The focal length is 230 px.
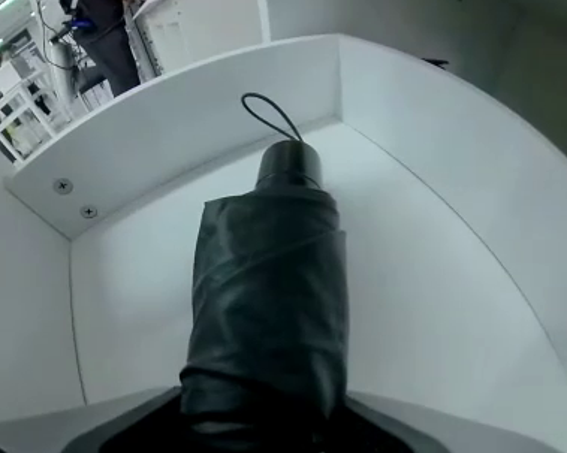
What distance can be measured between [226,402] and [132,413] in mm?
36

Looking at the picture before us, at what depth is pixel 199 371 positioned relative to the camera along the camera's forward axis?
0.066 meters

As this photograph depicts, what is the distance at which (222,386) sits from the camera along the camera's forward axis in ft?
0.199

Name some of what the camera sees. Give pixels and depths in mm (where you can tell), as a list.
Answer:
- folded black umbrella [265,293]: 76 mm
- open white drawer [153,84]

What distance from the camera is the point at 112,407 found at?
51 millimetres

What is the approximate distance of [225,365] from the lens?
6.4 cm

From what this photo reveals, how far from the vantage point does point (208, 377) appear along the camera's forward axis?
0.209 ft

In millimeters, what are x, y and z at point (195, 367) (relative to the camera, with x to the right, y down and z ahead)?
(-32, 51, 67)

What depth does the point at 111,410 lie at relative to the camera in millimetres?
49

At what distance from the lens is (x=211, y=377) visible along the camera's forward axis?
6.3cm

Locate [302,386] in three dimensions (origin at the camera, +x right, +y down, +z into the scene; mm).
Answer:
(8, 53, 63)

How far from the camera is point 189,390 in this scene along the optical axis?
6.4cm
